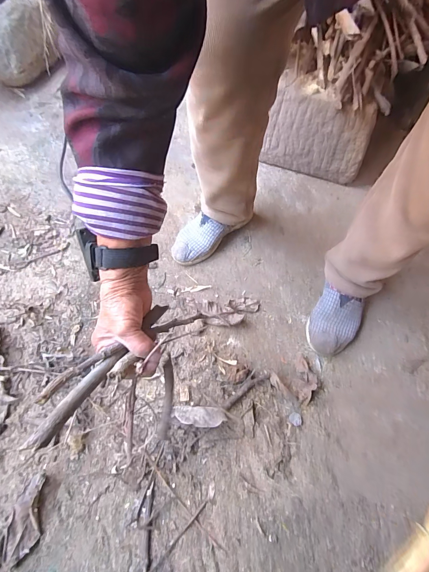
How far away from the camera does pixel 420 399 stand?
1.831ft

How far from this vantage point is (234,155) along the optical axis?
0.54 metres

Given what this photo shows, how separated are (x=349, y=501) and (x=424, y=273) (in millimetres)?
529

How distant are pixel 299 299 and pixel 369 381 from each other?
0.664 ft

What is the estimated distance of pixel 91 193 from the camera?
1.115 ft

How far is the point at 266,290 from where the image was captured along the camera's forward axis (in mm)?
680

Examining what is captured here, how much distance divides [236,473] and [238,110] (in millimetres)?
557

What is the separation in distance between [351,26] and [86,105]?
588mm

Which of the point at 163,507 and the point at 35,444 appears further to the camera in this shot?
the point at 163,507

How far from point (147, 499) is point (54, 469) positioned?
0.15 metres

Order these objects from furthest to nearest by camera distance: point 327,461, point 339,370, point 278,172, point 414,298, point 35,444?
point 278,172, point 414,298, point 339,370, point 327,461, point 35,444

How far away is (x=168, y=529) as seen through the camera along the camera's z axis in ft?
1.46

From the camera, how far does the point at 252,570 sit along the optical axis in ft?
1.36

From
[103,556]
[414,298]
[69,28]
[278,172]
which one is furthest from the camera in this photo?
[278,172]

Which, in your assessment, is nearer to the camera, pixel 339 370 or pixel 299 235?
pixel 339 370

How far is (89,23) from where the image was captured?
0.22 metres

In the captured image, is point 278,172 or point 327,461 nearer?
point 327,461

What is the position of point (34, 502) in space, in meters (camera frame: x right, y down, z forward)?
(-0.258, 0.310, 0.445)

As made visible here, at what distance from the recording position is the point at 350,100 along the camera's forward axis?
2.381 ft

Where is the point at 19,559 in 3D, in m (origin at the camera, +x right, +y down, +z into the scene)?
(-0.258, 0.363, 0.413)

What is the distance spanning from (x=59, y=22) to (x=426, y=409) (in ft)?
2.32

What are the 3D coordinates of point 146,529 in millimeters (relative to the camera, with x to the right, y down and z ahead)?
(-97, 347, 444)

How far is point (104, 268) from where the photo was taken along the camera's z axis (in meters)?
0.36
